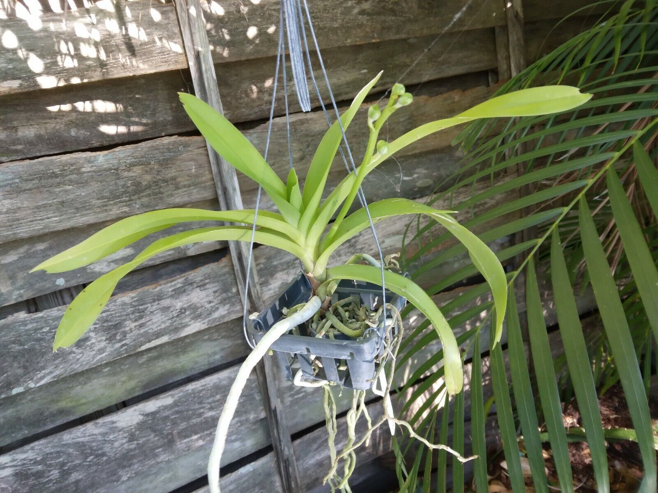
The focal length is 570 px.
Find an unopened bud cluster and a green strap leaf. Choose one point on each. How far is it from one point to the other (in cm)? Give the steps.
Unopened bud cluster: at (390, 106), depth ≈ 38.8 cm
Green strap leaf: at (150, 226), depth ≈ 45.7 cm
Difference across the image ≈ 20.0 cm
Depth difference = 45.7 - 38.8 = 6.9 cm
Distance = sqrt(difference across the image^2 + depth difference^2) = sqrt(20.0^2 + 6.9^2) = 21.2 cm
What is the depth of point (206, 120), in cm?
45.7
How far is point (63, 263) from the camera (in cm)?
44.0
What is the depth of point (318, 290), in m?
0.512
